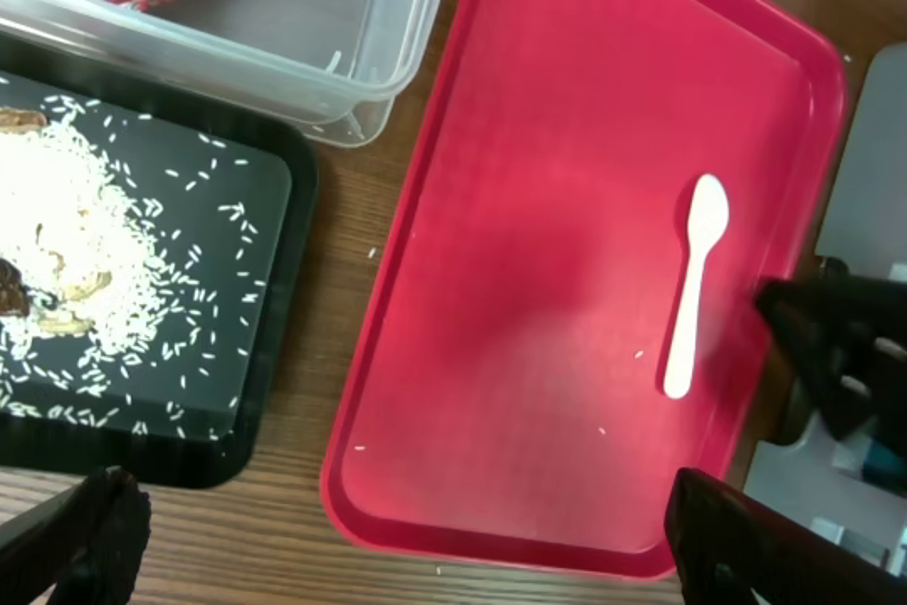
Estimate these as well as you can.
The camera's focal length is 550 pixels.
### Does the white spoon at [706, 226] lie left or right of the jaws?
Should be right.

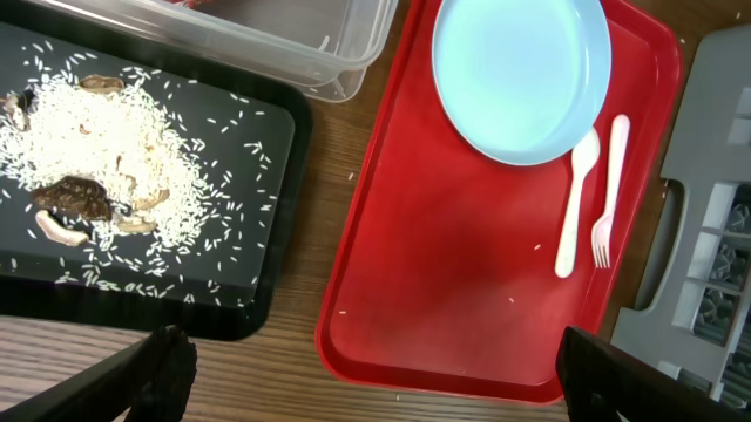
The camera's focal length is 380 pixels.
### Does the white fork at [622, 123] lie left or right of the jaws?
Should be right.

